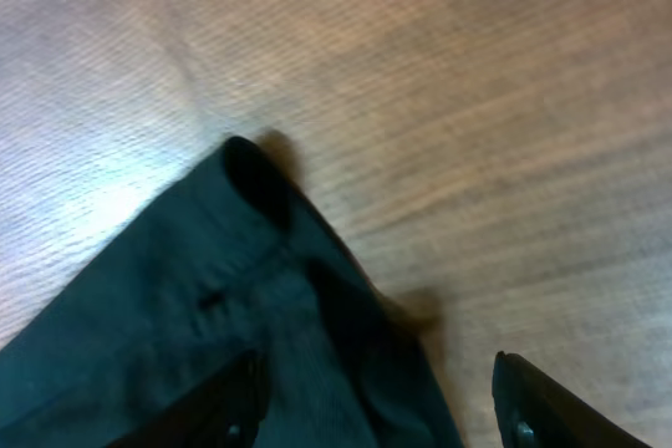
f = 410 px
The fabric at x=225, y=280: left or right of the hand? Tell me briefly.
The fabric at x=225, y=280 is positioned to the gripper's left.

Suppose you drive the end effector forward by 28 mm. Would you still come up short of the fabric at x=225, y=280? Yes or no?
Yes.

